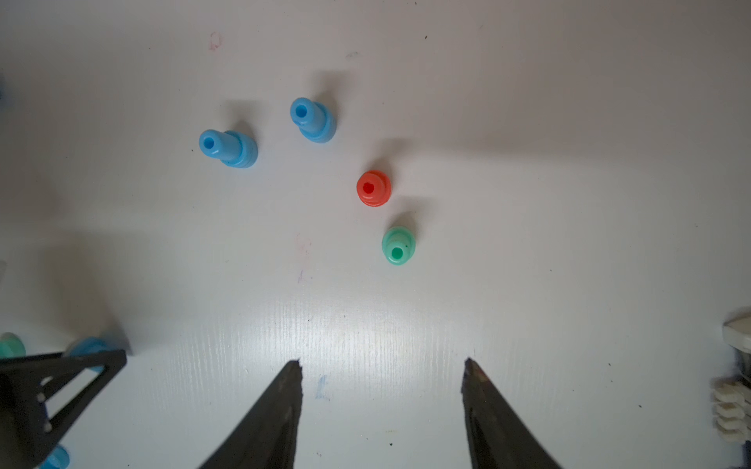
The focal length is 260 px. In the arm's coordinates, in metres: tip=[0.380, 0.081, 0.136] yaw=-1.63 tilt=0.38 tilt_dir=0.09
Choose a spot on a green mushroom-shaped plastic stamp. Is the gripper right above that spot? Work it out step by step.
Green mushroom-shaped plastic stamp: at (397, 245)
Where the gripper would land: (391, 280)
Error right in the picture: about 0.004 m
Error up in the picture: about 0.033 m
Picture right, in the arm's axes = (cos(yaw), sin(yaw)) = (cos(-1.63), sin(-1.63)) = (-0.059, -0.998)
Picture up, in the arm's axes = (-sin(yaw), cos(yaw)) = (0.998, -0.059)
Move = error right * picture right + error up * picture up = 0.004 * (-0.059, -0.998) + 0.033 * (0.998, -0.059) = (0.033, -0.006) m
Goal = tip + move = (0.380, 0.081) + (0.033, -0.006) = (0.413, 0.075) m
Length of the move = sqrt(0.033^2 + (-0.006)^2) = 0.034 m
Lined up (within 0.02 m)? 0.034 >= 0.02, so no
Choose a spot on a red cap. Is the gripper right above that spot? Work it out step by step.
Red cap: at (374, 184)
Where the gripper would land: (391, 280)
Error right in the picture: about -0.012 m
Error up in the picture: about 0.071 m
Picture right, in the arm's axes = (cos(yaw), sin(yaw)) = (cos(-1.63), sin(-1.63)) = (-0.059, -0.998)
Picture up, in the arm's axes = (-sin(yaw), cos(yaw)) = (0.998, -0.059)
Move = error right * picture right + error up * picture up = -0.012 * (-0.059, -0.998) + 0.071 * (0.998, -0.059) = (0.072, 0.008) m
Goal = tip + move = (0.380, 0.081) + (0.072, 0.008) = (0.452, 0.089) m
Length of the move = sqrt(0.072^2 + 0.008^2) = 0.072 m
Lined up (within 0.02 m)? 0.072 >= 0.02, so no
